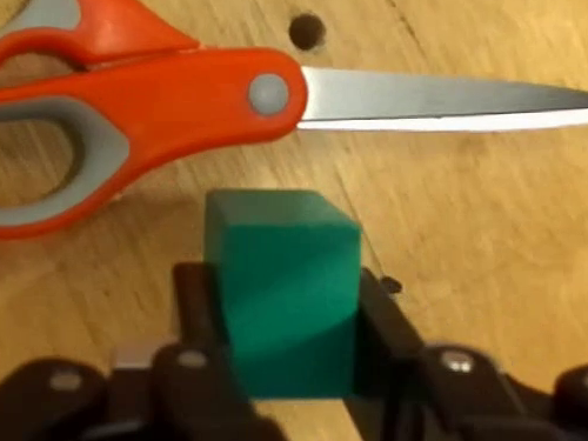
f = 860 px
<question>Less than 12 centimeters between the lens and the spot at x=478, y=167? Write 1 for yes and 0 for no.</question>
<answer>0</answer>
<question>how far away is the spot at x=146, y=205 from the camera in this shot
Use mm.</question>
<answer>I'd say 212 millimeters.</answer>
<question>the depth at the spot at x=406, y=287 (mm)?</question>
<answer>I'd estimate 238 millimeters.</answer>
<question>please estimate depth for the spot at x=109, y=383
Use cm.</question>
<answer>Around 12.5 centimeters.</answer>
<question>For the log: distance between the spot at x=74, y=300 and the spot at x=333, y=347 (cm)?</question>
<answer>Around 7.8 centimeters.</answer>
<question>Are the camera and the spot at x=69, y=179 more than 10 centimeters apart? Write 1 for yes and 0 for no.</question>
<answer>1</answer>
